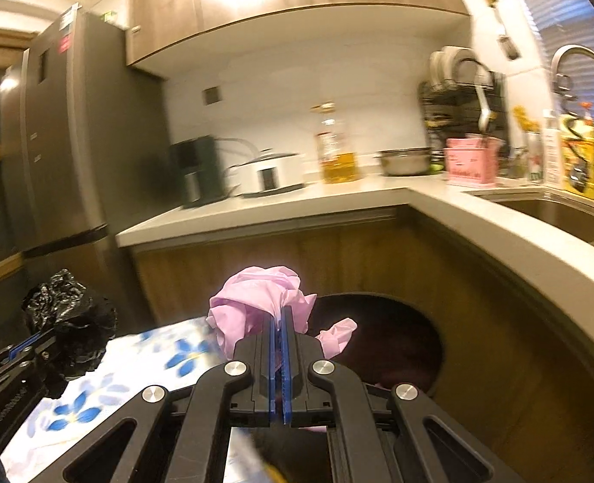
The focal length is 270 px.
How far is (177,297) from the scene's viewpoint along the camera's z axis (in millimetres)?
896

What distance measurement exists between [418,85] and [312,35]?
0.581 meters

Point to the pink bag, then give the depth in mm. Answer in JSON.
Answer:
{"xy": [260, 300], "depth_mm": 126}

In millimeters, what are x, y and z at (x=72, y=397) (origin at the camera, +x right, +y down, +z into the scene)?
(-354, 248, 252)

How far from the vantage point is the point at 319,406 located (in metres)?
0.067

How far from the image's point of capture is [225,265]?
0.840 meters

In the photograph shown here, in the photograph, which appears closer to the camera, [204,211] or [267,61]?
[204,211]

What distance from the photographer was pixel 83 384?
0.948 feet

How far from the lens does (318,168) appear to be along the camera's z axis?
4.128 feet

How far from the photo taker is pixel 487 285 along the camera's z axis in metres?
0.367

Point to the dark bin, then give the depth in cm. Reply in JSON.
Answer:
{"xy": [420, 335], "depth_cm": 28.6}

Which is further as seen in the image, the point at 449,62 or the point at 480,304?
the point at 449,62

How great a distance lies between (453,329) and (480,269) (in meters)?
0.190

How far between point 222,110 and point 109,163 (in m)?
0.652

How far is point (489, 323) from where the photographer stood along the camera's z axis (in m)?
0.352

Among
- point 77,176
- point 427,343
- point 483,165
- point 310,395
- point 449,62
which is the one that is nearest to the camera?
point 310,395

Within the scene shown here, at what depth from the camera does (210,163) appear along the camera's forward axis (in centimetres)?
110.6

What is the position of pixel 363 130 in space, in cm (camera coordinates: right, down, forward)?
(33.2, -54.1, 119.8)

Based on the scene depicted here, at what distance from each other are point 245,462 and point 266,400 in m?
0.253
